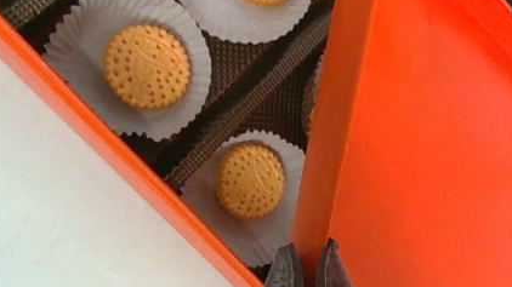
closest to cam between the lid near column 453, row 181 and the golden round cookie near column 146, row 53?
The lid
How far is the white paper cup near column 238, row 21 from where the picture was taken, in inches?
Approximately 12.8 inches
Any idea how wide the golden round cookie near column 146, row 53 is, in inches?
Approximately 1.8 inches
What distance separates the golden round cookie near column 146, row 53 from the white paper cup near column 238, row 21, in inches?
Approximately 2.5 inches
